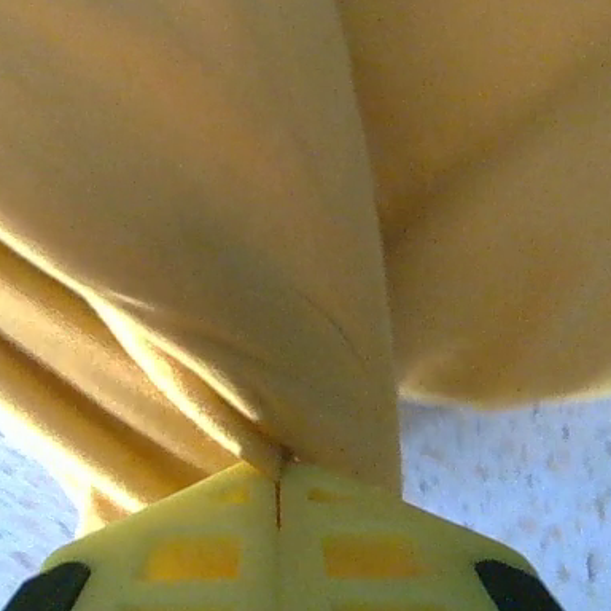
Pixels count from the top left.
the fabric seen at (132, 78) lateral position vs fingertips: Left: 2.7 centimeters
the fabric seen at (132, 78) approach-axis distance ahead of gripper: 5.1 centimeters
